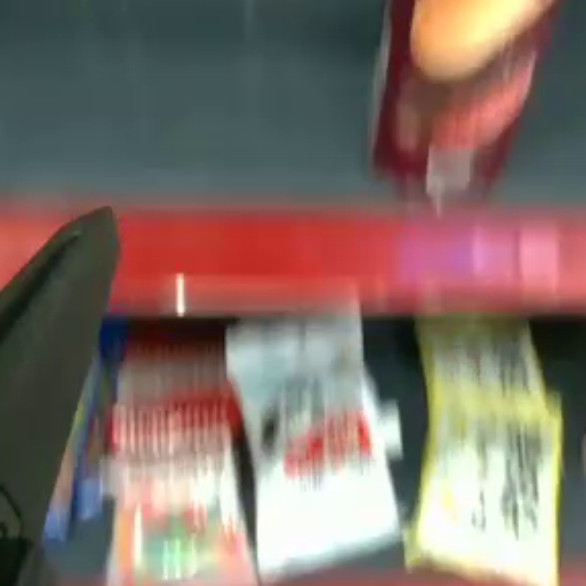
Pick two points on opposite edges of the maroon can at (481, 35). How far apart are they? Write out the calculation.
Real size ≈ 6.1 cm
Opposite edges: (388, 6), (542, 54)
Apparent size = √((542 - 388)² + (54 - 6)²) = 161 px
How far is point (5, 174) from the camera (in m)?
0.292
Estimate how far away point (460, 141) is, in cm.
27.4
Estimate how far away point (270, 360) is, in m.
0.674
